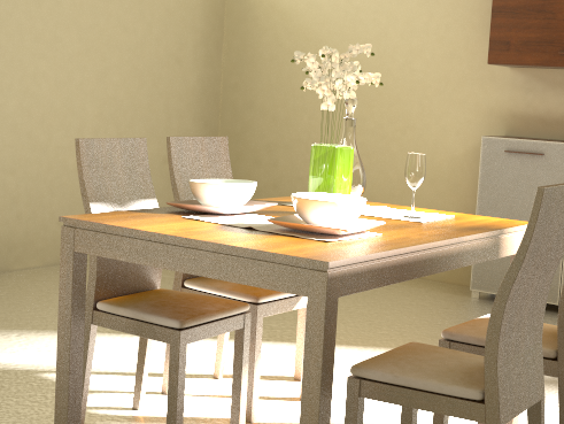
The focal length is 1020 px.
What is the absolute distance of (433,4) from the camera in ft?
22.2

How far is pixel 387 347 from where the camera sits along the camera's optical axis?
4995 mm

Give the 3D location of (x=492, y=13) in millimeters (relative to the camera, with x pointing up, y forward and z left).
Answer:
(1211, 6163, -1281)

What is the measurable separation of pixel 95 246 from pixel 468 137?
13.3ft

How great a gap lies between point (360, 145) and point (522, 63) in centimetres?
147

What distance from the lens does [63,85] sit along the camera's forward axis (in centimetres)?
656

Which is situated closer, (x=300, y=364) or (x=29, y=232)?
(x=300, y=364)

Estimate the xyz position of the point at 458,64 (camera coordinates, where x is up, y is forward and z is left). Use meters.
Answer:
(0.97, 6.68, -1.17)

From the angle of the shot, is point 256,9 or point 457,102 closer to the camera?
point 457,102

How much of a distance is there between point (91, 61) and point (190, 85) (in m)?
1.01

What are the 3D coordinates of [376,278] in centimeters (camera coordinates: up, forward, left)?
(-18, 282, -26)

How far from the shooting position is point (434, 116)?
681cm

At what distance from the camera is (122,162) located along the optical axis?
3.64 m

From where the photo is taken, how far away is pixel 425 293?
21.1 ft

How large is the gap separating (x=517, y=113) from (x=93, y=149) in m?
3.68

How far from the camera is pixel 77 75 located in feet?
21.8

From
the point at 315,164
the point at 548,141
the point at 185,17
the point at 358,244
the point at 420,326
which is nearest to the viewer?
the point at 358,244

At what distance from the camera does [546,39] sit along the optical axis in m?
5.98

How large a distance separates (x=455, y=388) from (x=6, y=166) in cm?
424

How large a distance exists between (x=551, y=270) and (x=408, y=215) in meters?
0.94

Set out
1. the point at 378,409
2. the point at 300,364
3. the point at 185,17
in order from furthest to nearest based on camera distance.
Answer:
the point at 185,17, the point at 300,364, the point at 378,409

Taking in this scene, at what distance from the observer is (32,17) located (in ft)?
20.7
